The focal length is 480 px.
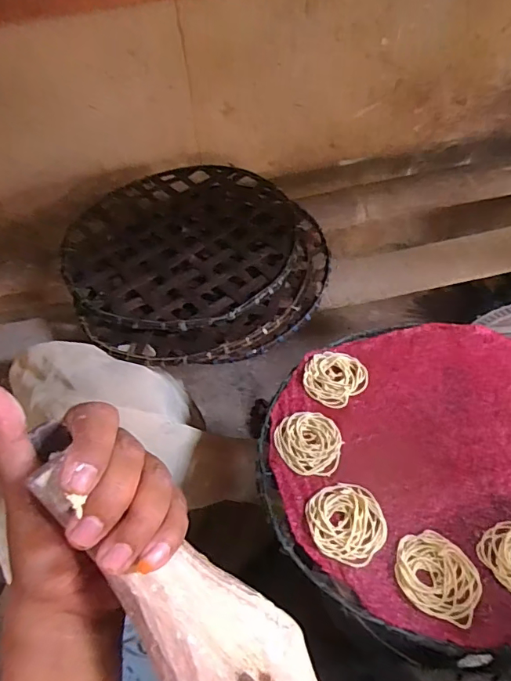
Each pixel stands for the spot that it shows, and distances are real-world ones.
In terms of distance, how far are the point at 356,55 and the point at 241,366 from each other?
0.660 meters

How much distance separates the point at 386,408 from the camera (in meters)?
0.543

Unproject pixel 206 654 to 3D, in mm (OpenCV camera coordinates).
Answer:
(-22, 144, 221)

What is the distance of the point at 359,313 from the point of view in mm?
1144

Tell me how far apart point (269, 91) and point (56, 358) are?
2.193 feet

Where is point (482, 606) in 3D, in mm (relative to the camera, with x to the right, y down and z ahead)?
(188, 221, 401)

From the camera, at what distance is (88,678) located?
248 millimetres

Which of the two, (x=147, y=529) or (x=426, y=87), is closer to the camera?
(x=147, y=529)

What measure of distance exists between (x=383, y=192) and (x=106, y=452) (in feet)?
2.583

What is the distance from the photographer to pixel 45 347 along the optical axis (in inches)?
23.68

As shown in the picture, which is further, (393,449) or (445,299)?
(445,299)

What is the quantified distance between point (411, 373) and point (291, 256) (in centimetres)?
24.8

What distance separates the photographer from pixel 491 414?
0.524 metres

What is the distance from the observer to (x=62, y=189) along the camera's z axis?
3.369 feet

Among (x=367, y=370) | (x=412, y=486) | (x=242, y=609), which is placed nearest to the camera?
(x=242, y=609)

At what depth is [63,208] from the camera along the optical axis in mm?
1059

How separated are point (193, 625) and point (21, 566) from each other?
0.269 ft

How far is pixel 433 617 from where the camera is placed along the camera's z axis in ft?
1.301

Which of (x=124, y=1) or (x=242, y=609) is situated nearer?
(x=242, y=609)

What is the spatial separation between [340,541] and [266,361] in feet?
2.245

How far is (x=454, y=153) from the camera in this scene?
3.639ft

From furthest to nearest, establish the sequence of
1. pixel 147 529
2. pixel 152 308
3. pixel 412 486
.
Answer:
pixel 152 308, pixel 412 486, pixel 147 529

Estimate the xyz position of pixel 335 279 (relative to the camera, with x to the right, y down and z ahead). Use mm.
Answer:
(123, -93, 740)
